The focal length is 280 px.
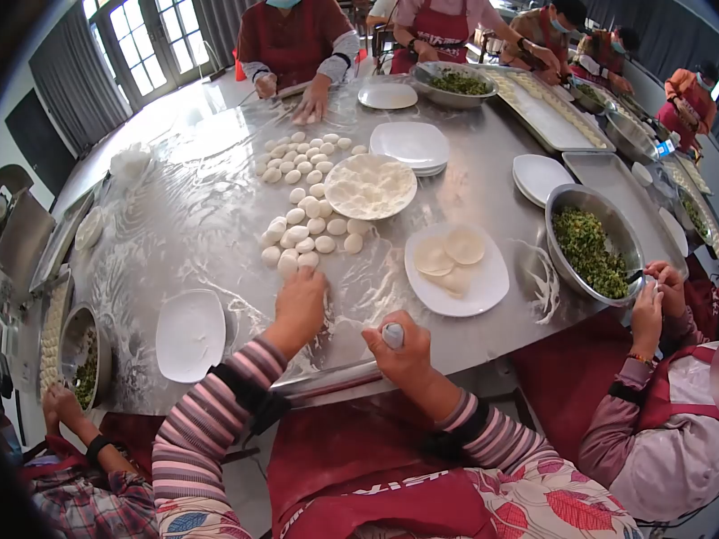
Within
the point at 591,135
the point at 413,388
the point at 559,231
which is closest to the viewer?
the point at 413,388

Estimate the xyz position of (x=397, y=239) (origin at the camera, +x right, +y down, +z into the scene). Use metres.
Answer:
(0.071, -0.056, 0.510)

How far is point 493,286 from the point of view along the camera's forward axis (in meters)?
0.44

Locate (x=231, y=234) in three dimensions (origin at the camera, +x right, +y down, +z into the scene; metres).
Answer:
(-0.279, -0.075, 0.554)

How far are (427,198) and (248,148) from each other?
52.5 centimetres

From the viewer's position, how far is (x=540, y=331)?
16.38 inches

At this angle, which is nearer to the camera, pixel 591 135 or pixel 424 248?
pixel 424 248

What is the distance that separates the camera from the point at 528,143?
683 millimetres

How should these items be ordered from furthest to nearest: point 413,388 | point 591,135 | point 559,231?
point 591,135
point 559,231
point 413,388

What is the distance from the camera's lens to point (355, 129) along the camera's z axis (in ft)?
2.23

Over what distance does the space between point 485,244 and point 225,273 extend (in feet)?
1.68

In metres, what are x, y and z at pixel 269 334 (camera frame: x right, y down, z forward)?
(-0.118, 0.083, 0.338)

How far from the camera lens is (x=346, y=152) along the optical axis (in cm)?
64.4

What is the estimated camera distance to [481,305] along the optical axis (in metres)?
0.43

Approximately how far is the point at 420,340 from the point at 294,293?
0.19m

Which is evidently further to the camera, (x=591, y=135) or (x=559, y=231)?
(x=591, y=135)

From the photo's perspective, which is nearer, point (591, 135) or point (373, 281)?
point (373, 281)

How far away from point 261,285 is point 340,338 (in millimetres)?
178

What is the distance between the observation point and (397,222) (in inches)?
21.05

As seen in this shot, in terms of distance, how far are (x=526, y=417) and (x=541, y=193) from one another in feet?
1.77

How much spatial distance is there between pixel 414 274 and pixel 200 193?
58.9 cm

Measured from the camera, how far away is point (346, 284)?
0.48 metres

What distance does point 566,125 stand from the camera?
0.71 m
